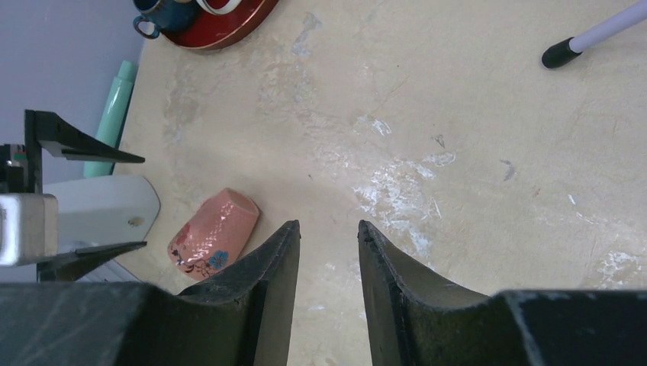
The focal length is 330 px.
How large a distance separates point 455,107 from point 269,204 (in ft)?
0.836

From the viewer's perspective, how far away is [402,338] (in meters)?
0.069

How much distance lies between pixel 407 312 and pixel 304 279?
35.6cm

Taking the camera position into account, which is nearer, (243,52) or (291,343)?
(291,343)

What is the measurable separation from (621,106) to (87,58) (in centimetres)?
75.2

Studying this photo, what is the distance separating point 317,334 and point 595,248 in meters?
0.295

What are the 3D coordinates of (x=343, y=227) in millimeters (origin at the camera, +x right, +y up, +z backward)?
(16, -47, -387)

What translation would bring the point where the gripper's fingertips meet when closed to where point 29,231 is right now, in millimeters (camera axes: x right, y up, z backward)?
(-171, 1, -40)

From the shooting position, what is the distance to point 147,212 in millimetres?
531

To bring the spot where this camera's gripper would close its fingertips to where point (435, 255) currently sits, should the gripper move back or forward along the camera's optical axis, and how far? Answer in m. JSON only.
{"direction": "forward", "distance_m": 0.189}

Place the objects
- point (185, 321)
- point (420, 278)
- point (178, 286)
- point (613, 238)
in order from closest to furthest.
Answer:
point (185, 321) → point (420, 278) → point (613, 238) → point (178, 286)

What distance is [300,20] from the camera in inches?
17.10

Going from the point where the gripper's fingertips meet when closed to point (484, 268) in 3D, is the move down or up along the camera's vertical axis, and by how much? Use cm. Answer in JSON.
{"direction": "down", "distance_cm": 5.1}

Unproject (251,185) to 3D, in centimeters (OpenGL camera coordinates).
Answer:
(-10.8, 0.3, -45.7)

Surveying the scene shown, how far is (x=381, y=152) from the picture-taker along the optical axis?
1.217 feet

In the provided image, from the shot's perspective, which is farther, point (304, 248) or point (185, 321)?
point (304, 248)

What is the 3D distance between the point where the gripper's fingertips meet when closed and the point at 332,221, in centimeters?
24.7

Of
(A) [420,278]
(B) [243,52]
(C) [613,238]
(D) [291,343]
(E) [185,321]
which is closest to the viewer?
(E) [185,321]

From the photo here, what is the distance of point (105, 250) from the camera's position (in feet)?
0.997

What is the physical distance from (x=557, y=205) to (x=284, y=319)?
0.293m

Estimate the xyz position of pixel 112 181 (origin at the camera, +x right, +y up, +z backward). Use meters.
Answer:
(-0.348, 0.011, -0.526)

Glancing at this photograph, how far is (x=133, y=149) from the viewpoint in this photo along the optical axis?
592 millimetres

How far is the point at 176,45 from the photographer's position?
50.9 centimetres

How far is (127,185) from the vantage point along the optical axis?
0.532 m

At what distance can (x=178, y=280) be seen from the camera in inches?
20.29

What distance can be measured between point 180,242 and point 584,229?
41.8 centimetres

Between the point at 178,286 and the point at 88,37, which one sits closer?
the point at 178,286
